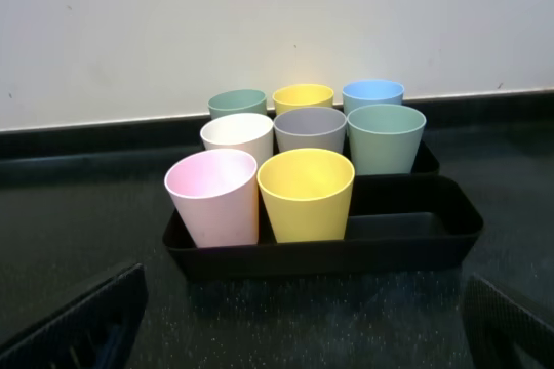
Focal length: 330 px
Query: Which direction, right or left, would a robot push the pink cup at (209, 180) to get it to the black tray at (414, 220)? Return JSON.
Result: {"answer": "right"}
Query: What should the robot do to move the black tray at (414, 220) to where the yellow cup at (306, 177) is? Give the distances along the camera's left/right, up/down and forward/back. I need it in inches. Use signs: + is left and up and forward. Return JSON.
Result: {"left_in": 4.8, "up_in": 1.9, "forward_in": -0.8}
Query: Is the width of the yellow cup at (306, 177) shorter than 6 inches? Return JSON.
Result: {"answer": true}
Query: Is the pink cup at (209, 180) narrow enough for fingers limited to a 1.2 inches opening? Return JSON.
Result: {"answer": false}
